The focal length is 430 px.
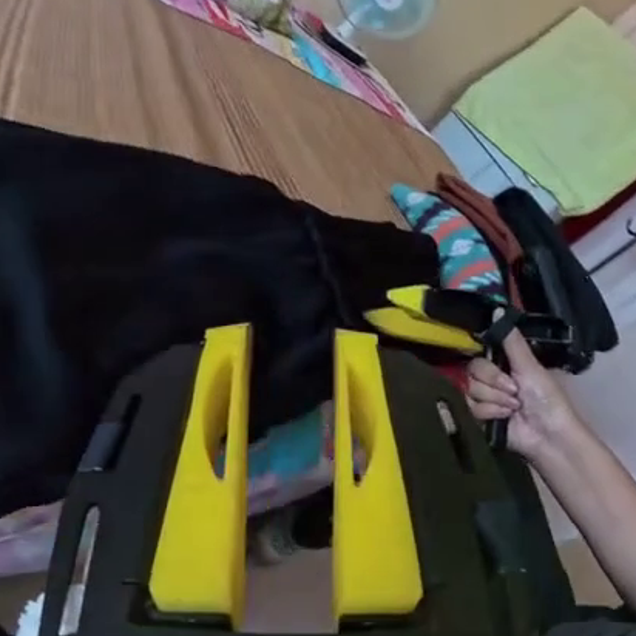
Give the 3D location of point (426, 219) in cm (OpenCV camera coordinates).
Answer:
(22.3, -20.1, 87.5)

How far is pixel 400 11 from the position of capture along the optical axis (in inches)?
61.67

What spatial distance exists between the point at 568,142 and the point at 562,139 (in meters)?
0.040

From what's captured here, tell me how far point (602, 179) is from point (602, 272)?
1.906 ft

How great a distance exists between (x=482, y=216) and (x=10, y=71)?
0.825 metres

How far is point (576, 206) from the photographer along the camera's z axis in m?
2.120

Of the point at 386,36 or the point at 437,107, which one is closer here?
the point at 386,36

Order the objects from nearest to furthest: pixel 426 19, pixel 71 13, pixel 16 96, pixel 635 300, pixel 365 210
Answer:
pixel 16 96
pixel 71 13
pixel 365 210
pixel 426 19
pixel 635 300

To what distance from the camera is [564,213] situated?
212.4 cm

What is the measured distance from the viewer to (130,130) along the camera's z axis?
1.563 ft

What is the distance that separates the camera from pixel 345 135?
3.263 feet

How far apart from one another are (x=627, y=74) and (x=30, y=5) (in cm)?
284.2

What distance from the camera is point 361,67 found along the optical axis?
171.0 centimetres

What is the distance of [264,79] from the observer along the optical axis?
88.3 cm

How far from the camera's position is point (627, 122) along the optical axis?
198.9 centimetres

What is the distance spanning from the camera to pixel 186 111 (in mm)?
589

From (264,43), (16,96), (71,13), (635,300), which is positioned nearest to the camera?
(16,96)

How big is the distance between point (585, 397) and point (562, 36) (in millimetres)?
2204

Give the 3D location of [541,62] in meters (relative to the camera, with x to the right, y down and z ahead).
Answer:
(1.348, -1.547, 2.206)

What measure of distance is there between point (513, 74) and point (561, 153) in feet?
1.940

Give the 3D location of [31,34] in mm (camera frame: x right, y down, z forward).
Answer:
(-381, -392, 446)

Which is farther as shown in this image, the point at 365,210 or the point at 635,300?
the point at 635,300

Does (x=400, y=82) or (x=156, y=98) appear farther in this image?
(x=400, y=82)
